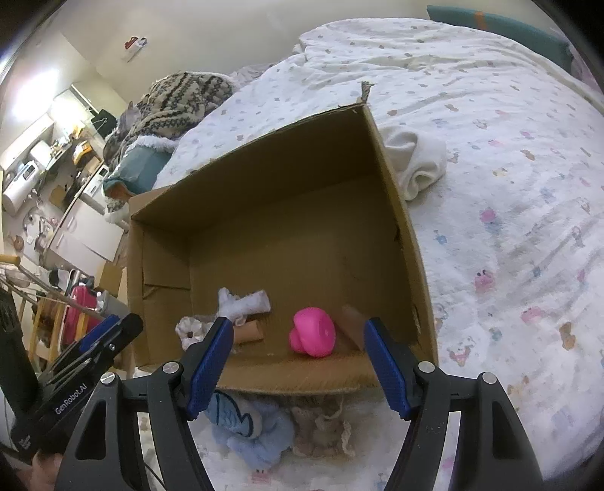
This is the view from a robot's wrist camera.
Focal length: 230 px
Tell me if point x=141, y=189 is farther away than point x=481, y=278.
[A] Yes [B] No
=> [A] Yes
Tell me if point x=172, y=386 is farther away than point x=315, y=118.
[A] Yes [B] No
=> [B] No
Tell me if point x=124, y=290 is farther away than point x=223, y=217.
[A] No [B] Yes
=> [B] Yes
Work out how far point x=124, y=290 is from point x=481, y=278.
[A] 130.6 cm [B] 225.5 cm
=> [B] 225.5 cm
